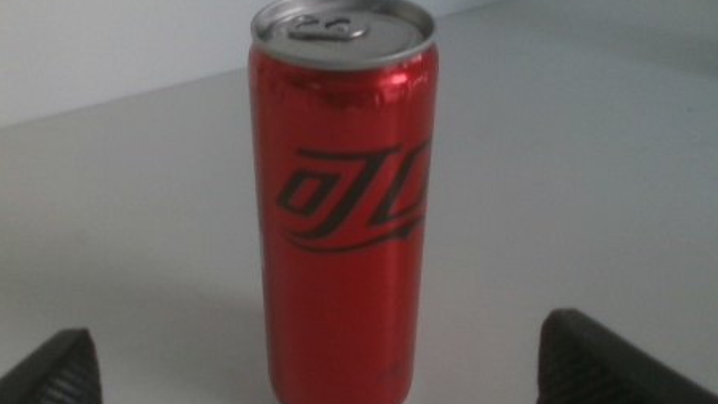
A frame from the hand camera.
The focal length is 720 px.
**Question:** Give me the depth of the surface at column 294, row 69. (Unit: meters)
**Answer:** 0.184 m.

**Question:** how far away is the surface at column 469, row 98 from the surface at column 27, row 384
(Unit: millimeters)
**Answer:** 440 mm.

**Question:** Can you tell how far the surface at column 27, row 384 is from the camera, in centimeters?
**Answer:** 9.3 cm.

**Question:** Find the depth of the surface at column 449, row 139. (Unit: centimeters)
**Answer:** 45.6 cm.

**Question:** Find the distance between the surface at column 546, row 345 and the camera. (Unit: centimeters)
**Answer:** 11.9 cm.

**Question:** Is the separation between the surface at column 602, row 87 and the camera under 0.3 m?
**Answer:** No.

